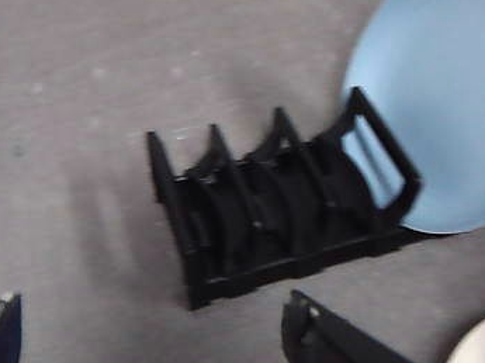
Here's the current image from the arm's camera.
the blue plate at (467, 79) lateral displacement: right 0.229 m
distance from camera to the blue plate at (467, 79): 0.469 m
